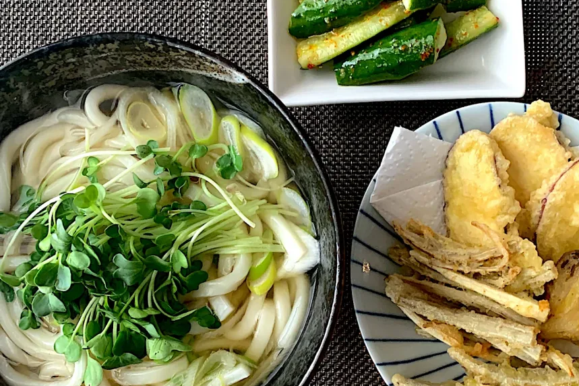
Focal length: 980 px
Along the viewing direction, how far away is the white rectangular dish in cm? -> about 44.6 centimeters
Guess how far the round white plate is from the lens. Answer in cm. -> about 43.3 centimeters
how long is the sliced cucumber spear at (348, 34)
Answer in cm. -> about 5.4 centimeters
